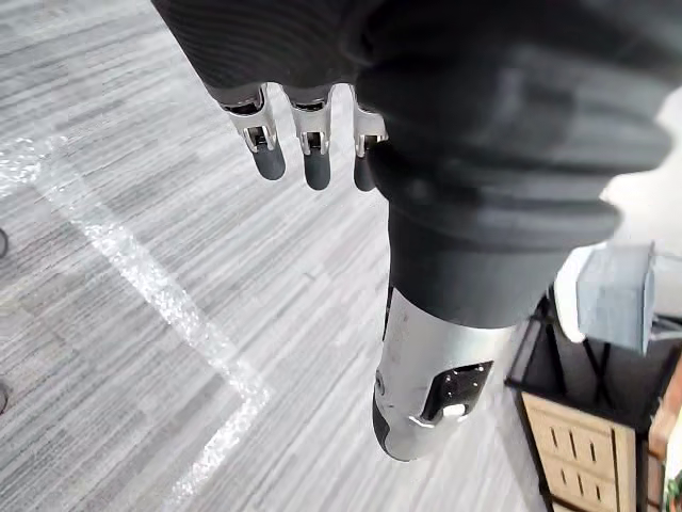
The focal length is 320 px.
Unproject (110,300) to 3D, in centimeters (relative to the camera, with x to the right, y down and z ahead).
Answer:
(-39.1, 5.6, 52.4)

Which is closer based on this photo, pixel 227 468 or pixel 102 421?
pixel 102 421

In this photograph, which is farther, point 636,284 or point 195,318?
point 636,284

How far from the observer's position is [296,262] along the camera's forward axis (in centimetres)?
77.2

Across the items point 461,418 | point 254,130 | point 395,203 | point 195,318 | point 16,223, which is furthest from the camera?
point 195,318

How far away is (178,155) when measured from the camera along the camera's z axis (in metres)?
0.595

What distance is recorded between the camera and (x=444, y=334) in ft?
0.245

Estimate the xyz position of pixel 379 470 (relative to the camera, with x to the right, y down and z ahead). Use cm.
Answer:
(9.4, 64.8, 101.8)

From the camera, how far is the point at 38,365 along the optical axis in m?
0.463

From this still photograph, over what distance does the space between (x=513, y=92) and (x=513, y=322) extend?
0.049 meters

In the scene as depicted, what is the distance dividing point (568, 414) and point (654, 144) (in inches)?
76.56

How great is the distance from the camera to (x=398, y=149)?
63 mm

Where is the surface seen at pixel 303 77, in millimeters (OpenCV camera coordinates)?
(-12, -47, 80)

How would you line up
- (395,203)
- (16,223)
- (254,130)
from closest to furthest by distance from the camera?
(395,203) < (254,130) < (16,223)

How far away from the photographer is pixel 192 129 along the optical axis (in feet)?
2.004

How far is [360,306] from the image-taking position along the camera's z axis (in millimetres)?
938

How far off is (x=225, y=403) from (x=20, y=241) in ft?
1.409

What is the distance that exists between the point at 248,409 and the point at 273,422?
77 mm

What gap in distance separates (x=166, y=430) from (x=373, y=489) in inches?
27.38

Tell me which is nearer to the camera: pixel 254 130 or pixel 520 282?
pixel 520 282

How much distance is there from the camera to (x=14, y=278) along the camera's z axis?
1.481 ft

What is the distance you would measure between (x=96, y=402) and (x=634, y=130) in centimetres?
68.3

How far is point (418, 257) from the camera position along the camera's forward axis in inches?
2.74
